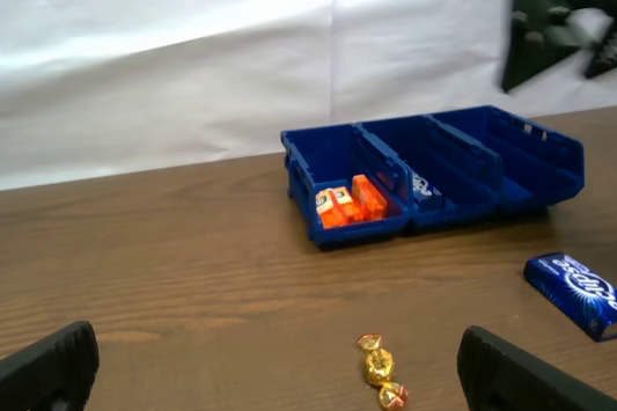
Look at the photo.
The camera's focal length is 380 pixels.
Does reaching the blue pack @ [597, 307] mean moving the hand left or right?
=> right
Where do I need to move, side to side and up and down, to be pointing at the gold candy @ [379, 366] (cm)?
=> 7.0 right, 14.3 down
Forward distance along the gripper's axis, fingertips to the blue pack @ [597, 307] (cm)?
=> 16.1
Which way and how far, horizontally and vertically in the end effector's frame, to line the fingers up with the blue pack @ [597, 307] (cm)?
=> 23.5 right, 11.5 down
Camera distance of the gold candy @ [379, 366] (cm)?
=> 26.4
